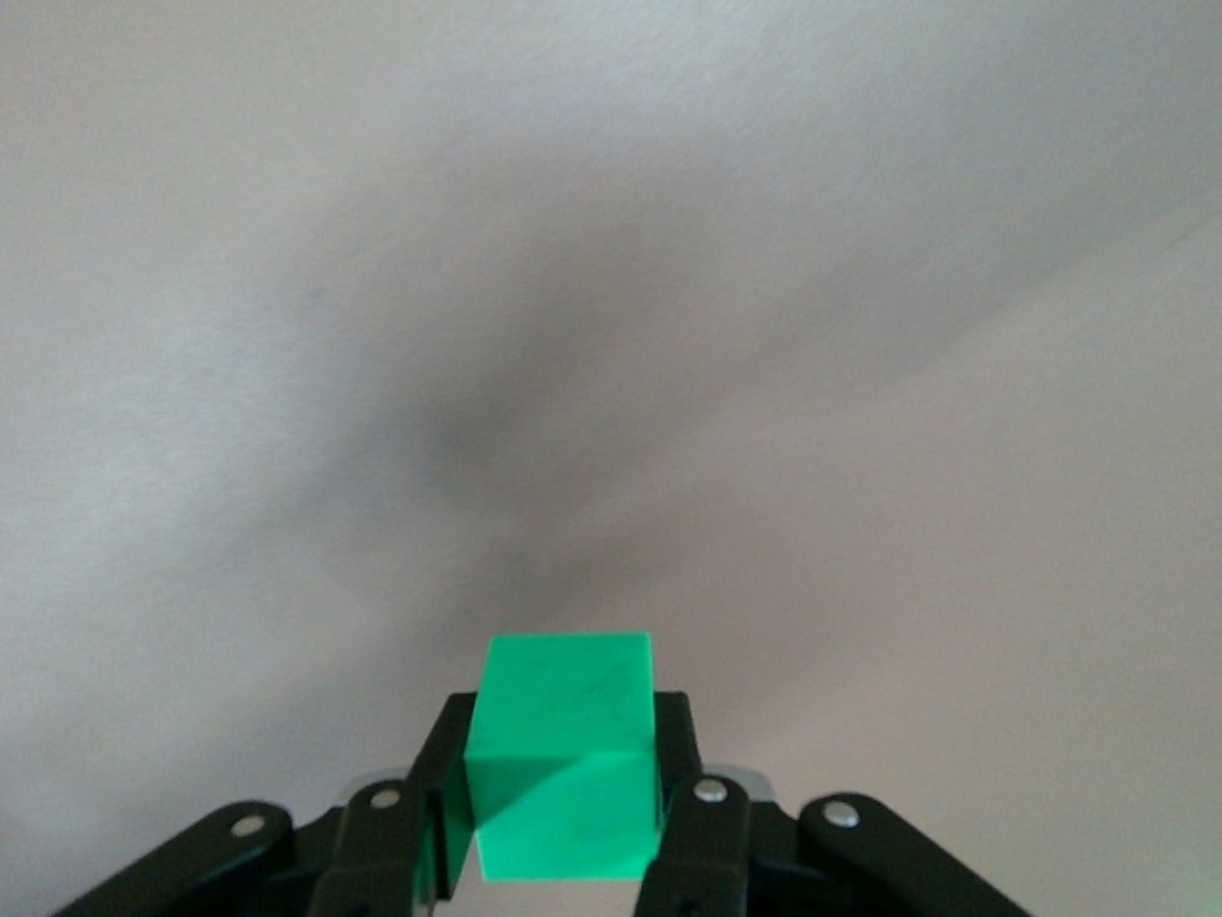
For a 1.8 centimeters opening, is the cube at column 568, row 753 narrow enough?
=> No
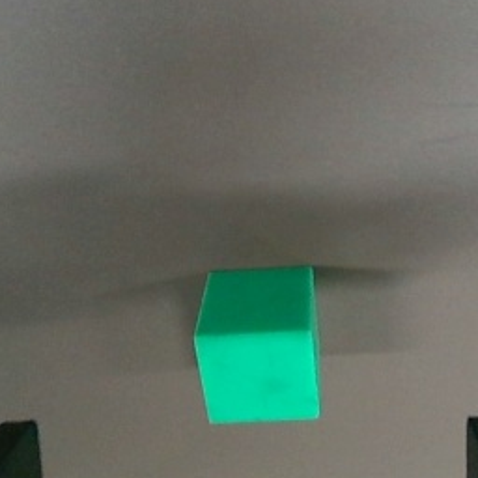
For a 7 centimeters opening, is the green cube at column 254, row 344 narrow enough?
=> Yes
